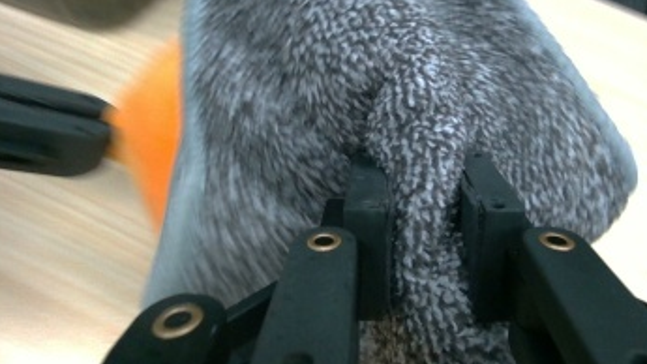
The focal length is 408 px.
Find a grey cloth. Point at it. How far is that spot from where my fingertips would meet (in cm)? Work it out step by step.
Where the fingertips would meet: at (411, 181), depth ≈ 11.2 cm
Grey cloth: at (396, 66), depth ≈ 8.9 cm
Ahead = object depth - fingertip depth = 8.9 - 11.2 = -2.3 cm
Right of the fingertips ≈ -0.5 cm
Down from the fingertips ≈ -2.7 cm
Straight-line distance = sqrt(ahead^2 + right^2 + down^2) = sqrt((-2.3)^2 + (-0.5)^2 + (-2.7)^2) = 3.6 cm
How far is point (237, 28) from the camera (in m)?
0.09
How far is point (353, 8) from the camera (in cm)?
9.1
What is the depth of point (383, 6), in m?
0.09
